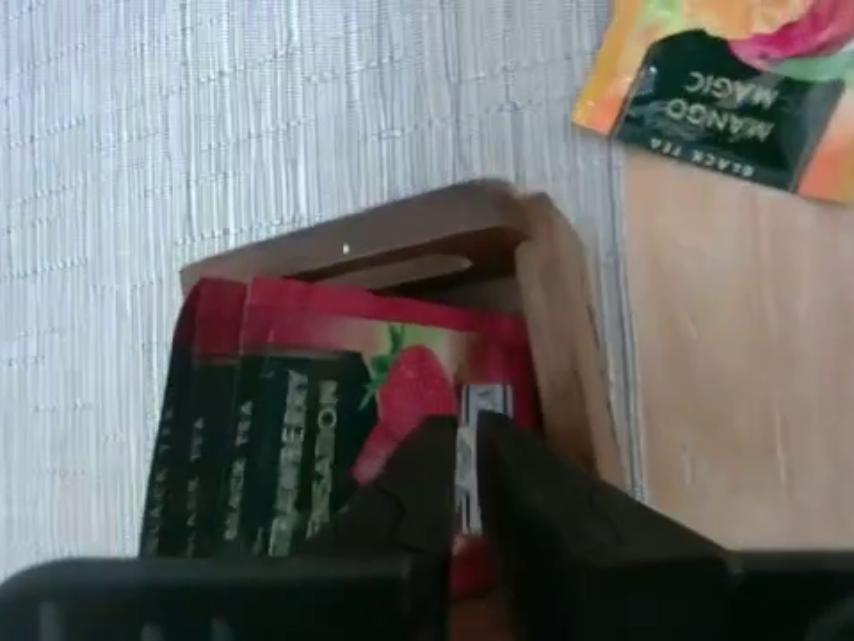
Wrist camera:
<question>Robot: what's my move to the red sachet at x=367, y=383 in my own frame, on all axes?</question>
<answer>Left 1.7 centimeters / up 0.8 centimeters / forward 0.1 centimeters</answer>
